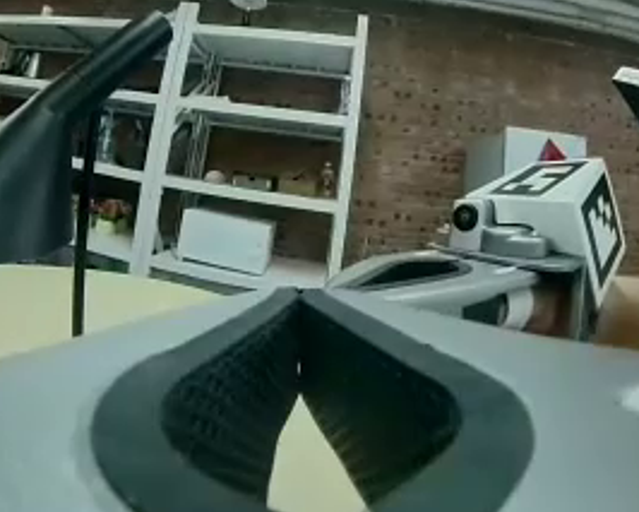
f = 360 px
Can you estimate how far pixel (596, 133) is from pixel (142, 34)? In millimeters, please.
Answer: 2933 mm.
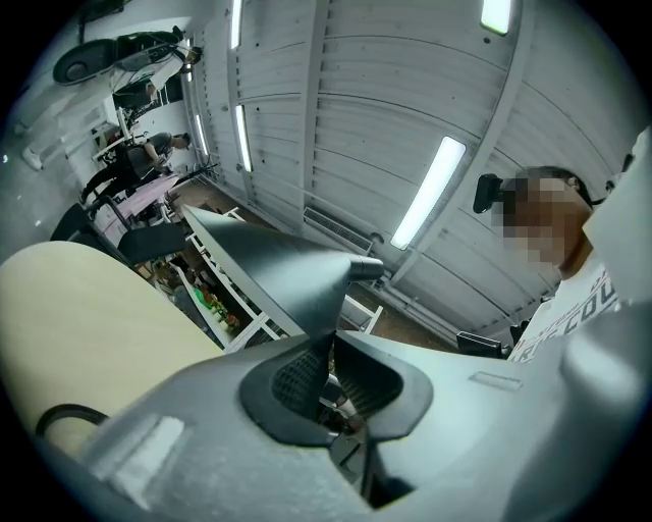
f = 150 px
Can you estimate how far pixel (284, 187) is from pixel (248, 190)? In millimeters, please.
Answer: 1367 mm.
